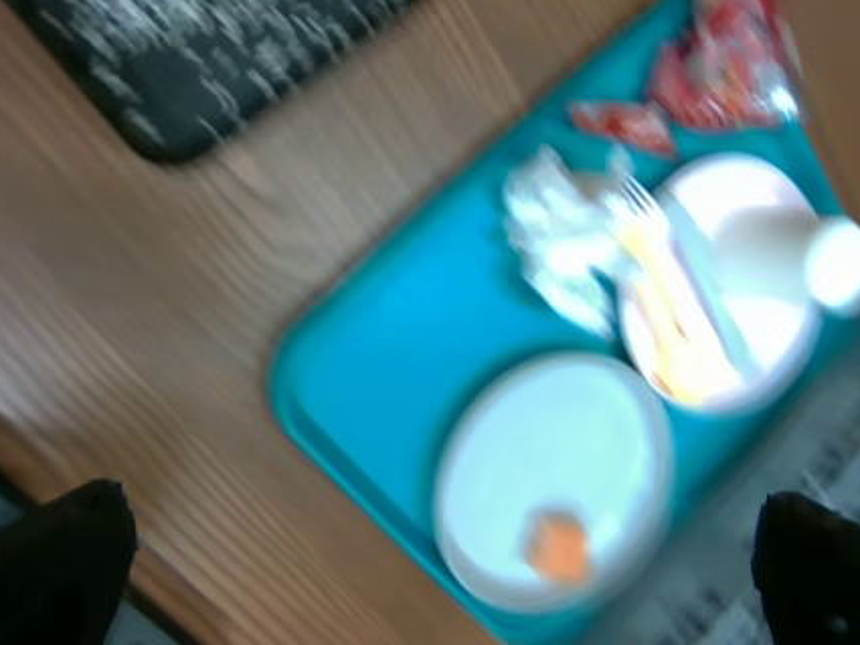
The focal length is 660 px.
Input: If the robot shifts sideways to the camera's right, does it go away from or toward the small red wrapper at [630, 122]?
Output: Toward.
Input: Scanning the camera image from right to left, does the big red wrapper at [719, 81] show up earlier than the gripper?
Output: Yes.
